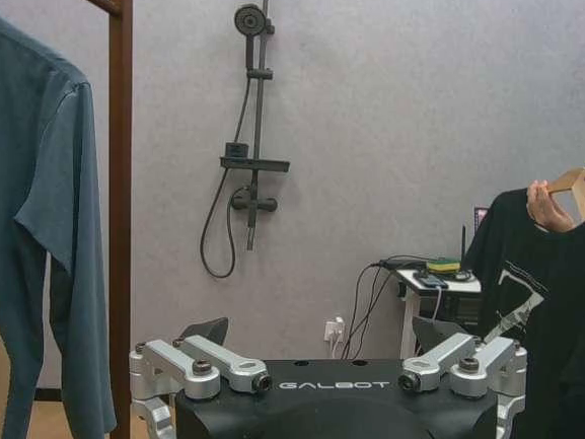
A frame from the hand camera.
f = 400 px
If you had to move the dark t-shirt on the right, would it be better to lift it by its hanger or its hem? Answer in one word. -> Hanger
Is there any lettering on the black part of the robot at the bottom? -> Yes, it reads GALBOT.
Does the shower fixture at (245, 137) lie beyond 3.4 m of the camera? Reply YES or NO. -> NO
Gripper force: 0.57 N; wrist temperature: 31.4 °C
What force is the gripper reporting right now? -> 0.57 N
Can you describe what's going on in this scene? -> A robot labelled GALBOT faces a plain grey wall with a black handheld shower set mounted on it. A blue-grey long-sleeved garment hangs on the left beside a brown post, while a hand on the right holds a dark t-shirt on a wooden hanger. Behind the t-shirt is a small table with cables and some electronics on it.
